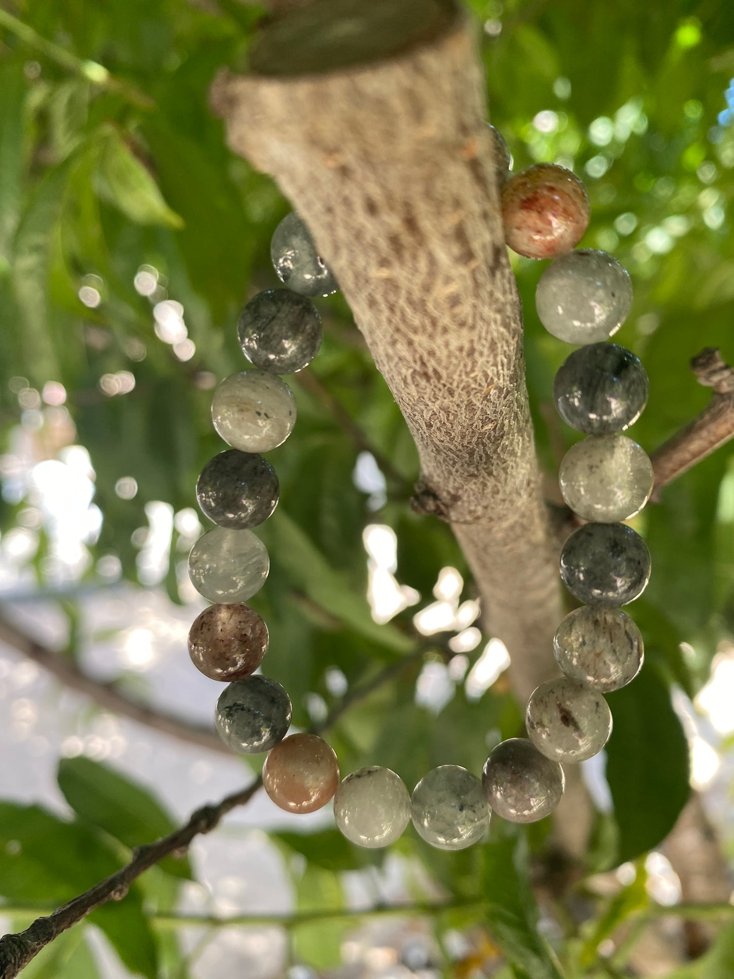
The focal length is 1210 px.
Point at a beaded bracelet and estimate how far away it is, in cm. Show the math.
Pixel: (585, 553)
Endpoints: (360, 842), (532, 166)
Apparent size = √((532 - 360)² + (842 - 166)²) = 698 px
Actual size ≈ 6.2 cm
Depth = focal length × actual size / apparent size = 1210 × 6.2 / 698 = 10.7 cm
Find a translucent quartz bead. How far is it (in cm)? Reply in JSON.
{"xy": [583, 296], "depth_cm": 10.0}
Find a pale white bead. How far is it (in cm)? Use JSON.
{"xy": [606, 478], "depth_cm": 10.3}
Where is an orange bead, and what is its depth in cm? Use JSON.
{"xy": [544, 212], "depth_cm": 9.7}
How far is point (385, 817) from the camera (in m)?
0.110
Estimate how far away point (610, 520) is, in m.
0.105
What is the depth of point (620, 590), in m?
0.104
